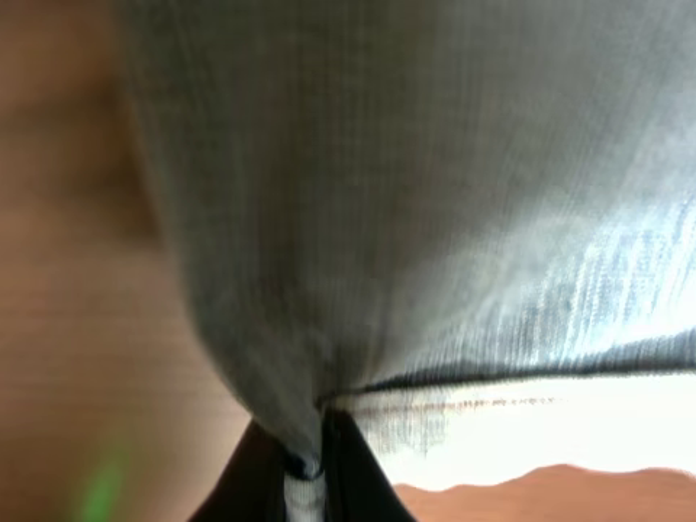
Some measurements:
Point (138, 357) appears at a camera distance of 102 mm.
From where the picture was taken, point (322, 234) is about 84 mm away.
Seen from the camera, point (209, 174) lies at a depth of 77 mm.
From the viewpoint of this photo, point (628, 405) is 107 mm away.
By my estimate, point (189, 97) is 71 mm from the camera.
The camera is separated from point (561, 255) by 90 mm.
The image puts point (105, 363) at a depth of 104 mm.
